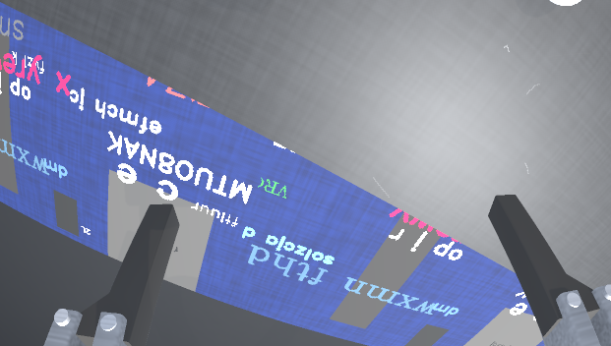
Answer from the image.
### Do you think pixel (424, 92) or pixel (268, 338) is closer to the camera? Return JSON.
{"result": "pixel (424, 92)"}

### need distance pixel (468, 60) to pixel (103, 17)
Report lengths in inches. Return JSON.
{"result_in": 8.8}

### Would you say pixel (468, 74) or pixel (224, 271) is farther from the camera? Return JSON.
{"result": "pixel (224, 271)"}

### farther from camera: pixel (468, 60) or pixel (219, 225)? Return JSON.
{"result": "pixel (219, 225)"}

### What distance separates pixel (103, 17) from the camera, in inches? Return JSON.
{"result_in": 7.9}

